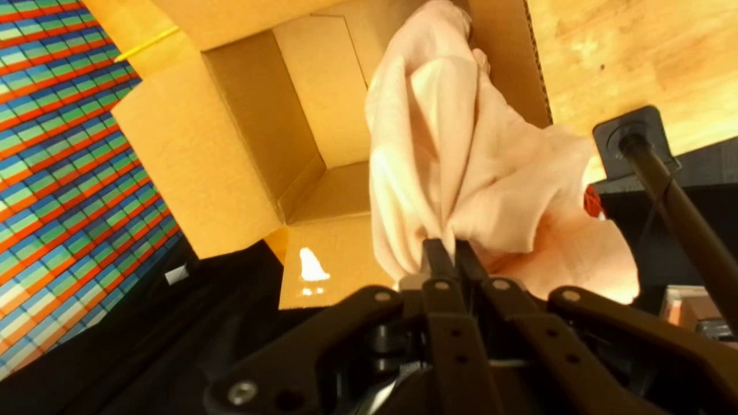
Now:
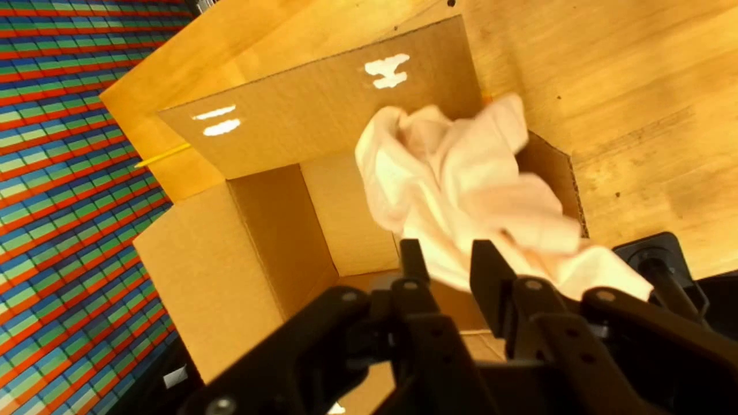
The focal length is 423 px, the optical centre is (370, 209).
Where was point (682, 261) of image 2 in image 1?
[663, 136]
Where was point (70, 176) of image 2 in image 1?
[51, 80]
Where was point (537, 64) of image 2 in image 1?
out of view
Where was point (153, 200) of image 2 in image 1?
hidden
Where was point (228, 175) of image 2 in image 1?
[202, 45]
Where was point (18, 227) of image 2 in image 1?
[6, 129]
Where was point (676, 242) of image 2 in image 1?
[657, 116]
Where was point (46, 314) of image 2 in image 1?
[45, 214]
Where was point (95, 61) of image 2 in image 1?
out of view
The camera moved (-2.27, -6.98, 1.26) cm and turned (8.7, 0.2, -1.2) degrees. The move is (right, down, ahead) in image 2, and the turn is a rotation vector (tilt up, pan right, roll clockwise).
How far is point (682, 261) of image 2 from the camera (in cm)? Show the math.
In image 1: (663, 136)
Lens distortion: small
Without the rotation = (663, 136) rotated by (-8.7, -0.2, 1.2) degrees = (658, 207)
Parallax in y = 207 − 261 = -54 px
Pixels from centre = 207 − 209 = -2 px
Depth = (focal length × move down − pixels from centre × move ahead) ÷ parallax = (423 × (-6.98) − (-2) × 1.26) ÷ (-54) = (-2952.54 − (-2.52)) ÷ (-54) = -2950.02 ÷ (-54) = 54.6 cm
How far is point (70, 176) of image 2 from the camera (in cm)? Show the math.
In image 1: (51, 80)
Lens distortion: small
Without the rotation = (51, 80) rotated by (-8.7, -0.2, 1.2) degrees = (62, 141)
Parallax in y = 141 − 176 = -35 px
Pixels from centre = 141 − 209 = -68 px
Depth = (focal length × move down − pixels from centre × move ahead) ÷ parallax = (423 × (-6.98) − (-68) × 1.26) ÷ (-35) = (-2952.54 − (-85.68)) ÷ (-35) = -2866.86 ÷ (-35) = 81.9 cm
